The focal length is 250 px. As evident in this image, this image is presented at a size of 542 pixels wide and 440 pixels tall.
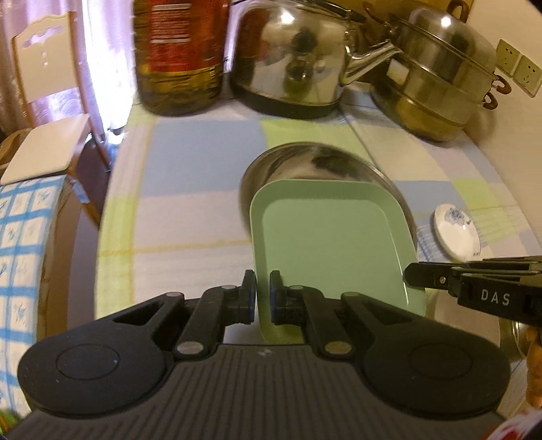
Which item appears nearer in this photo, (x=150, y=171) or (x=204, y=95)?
(x=150, y=171)

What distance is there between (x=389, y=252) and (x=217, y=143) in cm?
26.4

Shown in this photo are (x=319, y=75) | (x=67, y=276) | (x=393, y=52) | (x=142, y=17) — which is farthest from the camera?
(x=67, y=276)

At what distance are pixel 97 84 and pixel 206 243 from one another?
4.611ft

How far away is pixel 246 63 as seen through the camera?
1.163ft

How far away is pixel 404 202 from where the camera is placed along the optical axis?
29.3 centimetres

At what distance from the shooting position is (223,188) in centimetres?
29.7

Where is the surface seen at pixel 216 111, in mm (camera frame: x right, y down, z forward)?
(-81, -173, 391)

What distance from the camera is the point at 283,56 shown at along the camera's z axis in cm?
33.5

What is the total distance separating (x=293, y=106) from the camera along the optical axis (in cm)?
39.0

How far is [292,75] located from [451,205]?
32.8 centimetres

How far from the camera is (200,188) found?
0.955ft

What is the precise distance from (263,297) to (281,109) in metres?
0.328

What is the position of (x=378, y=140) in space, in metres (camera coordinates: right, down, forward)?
(0.208, -0.136, 0.416)

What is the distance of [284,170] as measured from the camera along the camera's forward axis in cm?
28.1

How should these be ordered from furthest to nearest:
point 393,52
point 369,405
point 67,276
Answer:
1. point 67,276
2. point 393,52
3. point 369,405

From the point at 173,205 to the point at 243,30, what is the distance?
0.289 metres

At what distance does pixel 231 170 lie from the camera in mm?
316

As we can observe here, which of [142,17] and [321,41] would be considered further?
[321,41]

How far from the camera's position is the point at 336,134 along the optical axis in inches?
15.95

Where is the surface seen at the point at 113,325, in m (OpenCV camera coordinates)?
(-0.046, 0.034, 0.062)

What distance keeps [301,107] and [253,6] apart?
19.5 cm

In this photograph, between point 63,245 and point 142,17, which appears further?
point 63,245
